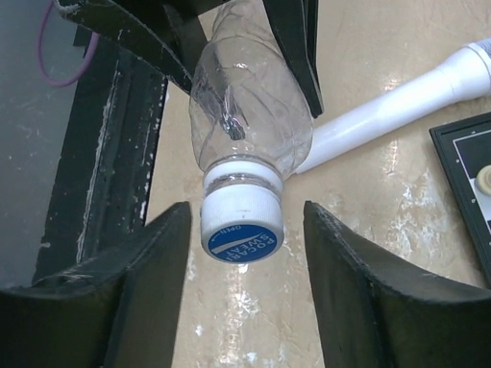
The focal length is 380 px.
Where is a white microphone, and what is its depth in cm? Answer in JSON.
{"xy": [484, 65], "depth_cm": 30.7}
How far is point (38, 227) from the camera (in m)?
0.40
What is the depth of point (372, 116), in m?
0.33
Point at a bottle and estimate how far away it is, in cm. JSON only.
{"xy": [252, 120], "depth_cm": 15.3}
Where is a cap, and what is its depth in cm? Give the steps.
Pixel: (243, 232)
Edge pixels: (201, 223), (282, 223)
Span in pixels = 282 - 201 = 81 px
Real span: about 2.8 cm
Depth = focal length * real span / span in pixels = 380 * 2.8 / 81 = 13.1 cm
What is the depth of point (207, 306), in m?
0.35
